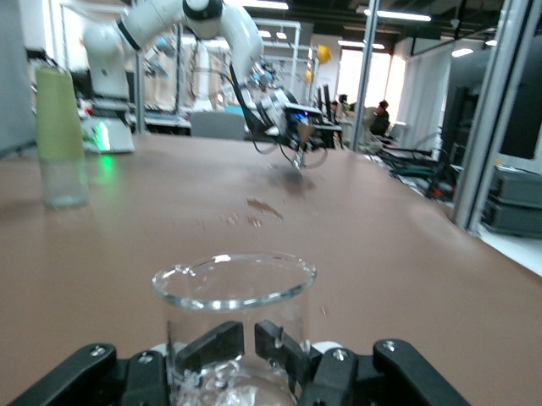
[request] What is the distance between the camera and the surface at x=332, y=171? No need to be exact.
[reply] ~116 cm.
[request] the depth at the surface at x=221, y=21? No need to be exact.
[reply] ~96 cm.
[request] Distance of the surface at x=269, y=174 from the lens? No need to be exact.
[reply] ~102 cm.
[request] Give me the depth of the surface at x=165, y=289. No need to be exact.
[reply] ~11 cm.
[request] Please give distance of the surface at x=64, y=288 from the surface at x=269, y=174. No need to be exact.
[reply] ~72 cm.
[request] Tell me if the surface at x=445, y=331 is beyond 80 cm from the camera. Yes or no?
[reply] No.
